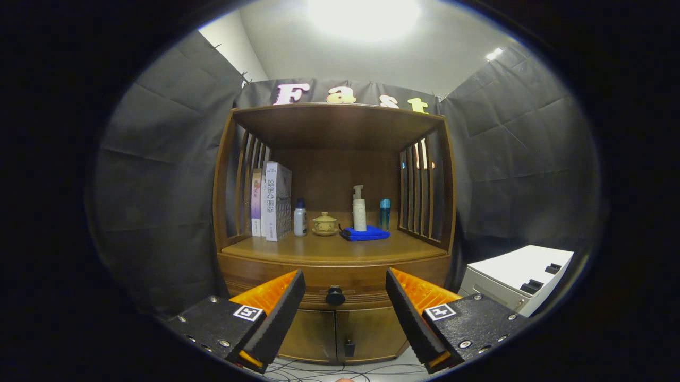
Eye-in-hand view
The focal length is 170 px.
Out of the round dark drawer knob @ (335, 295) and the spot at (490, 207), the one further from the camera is the spot at (490, 207).
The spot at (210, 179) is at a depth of 77.3 cm.
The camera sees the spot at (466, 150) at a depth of 98.5 cm.
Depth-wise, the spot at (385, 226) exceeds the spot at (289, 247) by 18.5 cm.
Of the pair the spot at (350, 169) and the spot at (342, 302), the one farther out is the spot at (350, 169).
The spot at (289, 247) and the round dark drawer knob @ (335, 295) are 19.3 cm apart.
